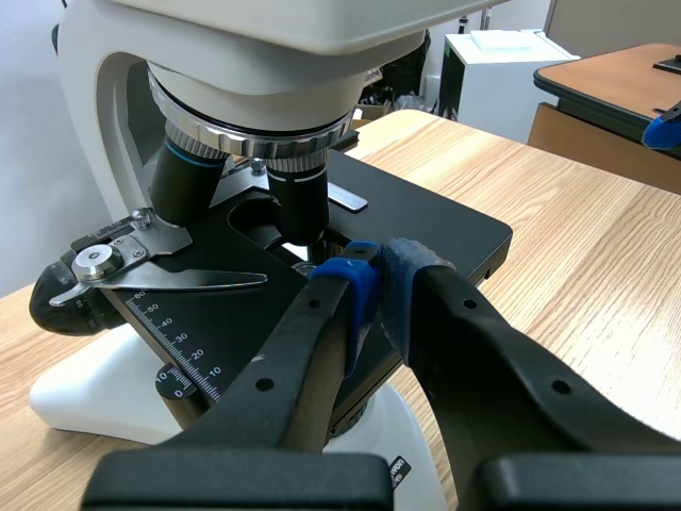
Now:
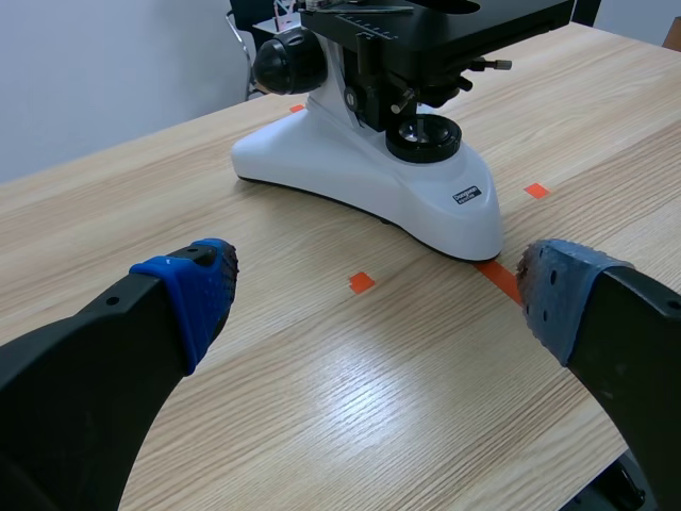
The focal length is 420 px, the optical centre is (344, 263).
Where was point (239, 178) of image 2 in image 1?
[50, 427]
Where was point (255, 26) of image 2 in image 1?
hidden
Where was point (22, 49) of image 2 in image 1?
out of view
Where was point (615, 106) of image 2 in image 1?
[525, 235]
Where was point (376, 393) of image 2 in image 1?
out of view
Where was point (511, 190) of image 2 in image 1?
hidden
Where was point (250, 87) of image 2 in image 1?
hidden
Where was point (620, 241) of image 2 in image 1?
hidden
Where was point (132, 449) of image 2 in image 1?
on the gripper
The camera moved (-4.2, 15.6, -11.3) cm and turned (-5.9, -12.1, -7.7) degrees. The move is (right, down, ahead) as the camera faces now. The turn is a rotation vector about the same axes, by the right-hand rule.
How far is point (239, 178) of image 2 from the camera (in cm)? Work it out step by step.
In image 1: (50, 427)
Lens distortion: small
Corrected for the turn = (50, 427) rotated by (5.9, 12.1, 7.7) degrees = (159, 334)
Parallax in y = 334 - 178 = 156 px
Pixels from centre = 334 - 263 = 71 px
Depth = (focal length * move down - pixels from centre * move ahead) / parallax = (420 * 15.6 - 71 * (-11.3)) / 156 = (6552 - (-802.3)) / 156 = 7354.3 / 156 = 47.1 cm
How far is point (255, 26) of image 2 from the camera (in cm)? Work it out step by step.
In image 1: hidden, so can't triangulate
Estimated depth: about 127.7 cm
